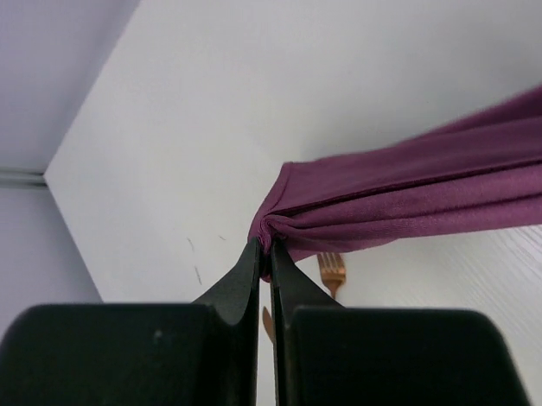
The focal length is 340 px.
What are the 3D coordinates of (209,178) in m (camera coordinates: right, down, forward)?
(-0.078, -0.031, 0.434)

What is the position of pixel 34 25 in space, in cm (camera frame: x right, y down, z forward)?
(-33.0, -24.7, 46.9)

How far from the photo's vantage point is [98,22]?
20.28 inches

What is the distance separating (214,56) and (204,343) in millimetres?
449

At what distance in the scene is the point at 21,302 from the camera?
0.502 meters

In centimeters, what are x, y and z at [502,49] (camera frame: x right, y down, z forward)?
(18.8, -12.5, 27.3)

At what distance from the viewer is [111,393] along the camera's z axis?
2.9 cm

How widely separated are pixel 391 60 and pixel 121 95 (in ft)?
1.337

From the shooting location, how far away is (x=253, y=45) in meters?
0.400

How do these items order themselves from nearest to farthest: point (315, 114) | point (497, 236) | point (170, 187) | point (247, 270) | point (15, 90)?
point (247, 270)
point (497, 236)
point (315, 114)
point (170, 187)
point (15, 90)

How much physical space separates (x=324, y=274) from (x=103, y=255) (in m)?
0.385

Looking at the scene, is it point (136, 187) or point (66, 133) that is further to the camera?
point (66, 133)

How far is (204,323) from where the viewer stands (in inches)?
1.35

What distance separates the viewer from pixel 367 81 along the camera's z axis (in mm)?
330

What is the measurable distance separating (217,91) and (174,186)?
14.0 cm

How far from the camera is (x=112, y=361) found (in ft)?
0.101

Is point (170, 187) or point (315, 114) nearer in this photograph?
point (315, 114)

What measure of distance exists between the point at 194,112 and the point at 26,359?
44.6cm

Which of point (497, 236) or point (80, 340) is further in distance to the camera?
point (497, 236)

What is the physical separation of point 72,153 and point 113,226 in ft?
0.574

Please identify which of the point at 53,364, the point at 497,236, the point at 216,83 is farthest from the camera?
the point at 216,83

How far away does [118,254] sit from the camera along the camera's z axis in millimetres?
530

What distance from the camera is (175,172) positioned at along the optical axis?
1.528 ft
